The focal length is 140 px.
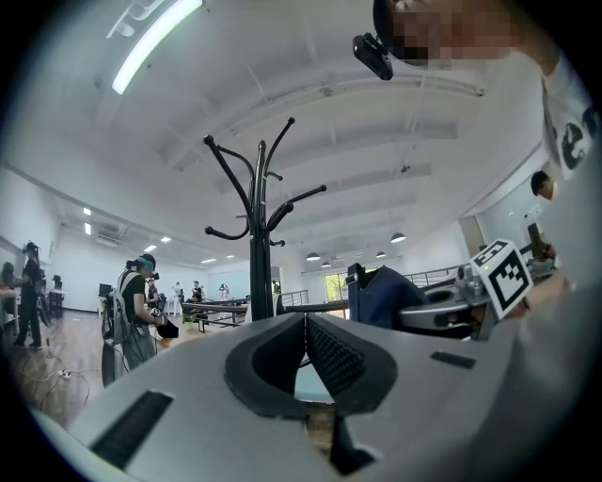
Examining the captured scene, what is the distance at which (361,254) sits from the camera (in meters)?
6.30

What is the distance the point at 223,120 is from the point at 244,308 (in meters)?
2.56

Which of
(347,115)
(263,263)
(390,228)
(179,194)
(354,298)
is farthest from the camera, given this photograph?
(390,228)

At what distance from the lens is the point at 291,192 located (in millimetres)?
3627

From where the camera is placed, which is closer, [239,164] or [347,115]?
[347,115]

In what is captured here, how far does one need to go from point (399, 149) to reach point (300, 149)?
6.920ft

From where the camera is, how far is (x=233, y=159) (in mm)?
2342

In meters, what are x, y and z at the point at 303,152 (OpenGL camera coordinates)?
(0.020, 1.731, -2.512)

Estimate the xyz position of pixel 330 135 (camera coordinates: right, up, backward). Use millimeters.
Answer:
(504, 1881, -2166)

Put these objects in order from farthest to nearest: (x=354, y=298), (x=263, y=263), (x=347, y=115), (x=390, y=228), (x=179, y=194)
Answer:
(x=390, y=228) > (x=179, y=194) > (x=347, y=115) > (x=263, y=263) > (x=354, y=298)

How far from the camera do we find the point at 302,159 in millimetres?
2668

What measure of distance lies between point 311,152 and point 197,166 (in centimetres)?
227.7

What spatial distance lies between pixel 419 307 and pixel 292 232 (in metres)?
5.29

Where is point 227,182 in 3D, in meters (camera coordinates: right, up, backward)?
(-1.689, 1.314, -2.846)

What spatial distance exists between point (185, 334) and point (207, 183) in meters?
2.94

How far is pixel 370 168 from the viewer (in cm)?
297.3

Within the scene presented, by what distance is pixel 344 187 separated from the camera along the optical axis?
356.6 centimetres

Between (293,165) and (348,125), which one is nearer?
(348,125)

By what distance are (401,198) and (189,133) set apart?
549.5 centimetres

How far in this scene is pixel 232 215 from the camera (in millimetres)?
3647

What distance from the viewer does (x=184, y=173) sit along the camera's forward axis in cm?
226.9

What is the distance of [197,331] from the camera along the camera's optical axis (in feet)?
4.04

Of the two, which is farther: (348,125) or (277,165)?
(277,165)
